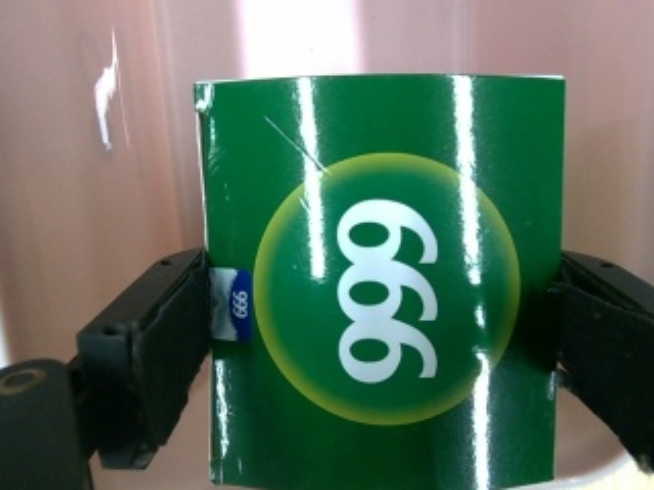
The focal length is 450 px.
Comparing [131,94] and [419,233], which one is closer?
[419,233]

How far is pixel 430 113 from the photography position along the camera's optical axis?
0.080 m

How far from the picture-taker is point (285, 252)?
85 mm

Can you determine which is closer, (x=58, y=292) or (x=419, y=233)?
(x=419, y=233)

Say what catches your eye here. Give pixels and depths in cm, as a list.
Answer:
- green carton [381, 276]: 8.3 cm

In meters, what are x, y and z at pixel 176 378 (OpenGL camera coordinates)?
(-0.026, -0.023, -0.078)

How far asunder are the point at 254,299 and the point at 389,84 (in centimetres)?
4.8

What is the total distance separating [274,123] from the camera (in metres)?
0.082

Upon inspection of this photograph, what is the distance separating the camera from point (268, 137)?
3.25 inches

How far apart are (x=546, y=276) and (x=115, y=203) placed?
197 millimetres

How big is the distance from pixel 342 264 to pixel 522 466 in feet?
0.182

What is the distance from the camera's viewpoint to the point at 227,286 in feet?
0.292

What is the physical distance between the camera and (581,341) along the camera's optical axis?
0.081 metres

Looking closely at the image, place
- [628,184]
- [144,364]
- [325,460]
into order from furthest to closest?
[628,184]
[325,460]
[144,364]

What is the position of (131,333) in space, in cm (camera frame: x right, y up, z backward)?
(-2.9, -1.3, -6.7)

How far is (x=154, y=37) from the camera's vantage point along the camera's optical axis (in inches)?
8.00

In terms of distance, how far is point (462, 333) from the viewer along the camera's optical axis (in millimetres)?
85
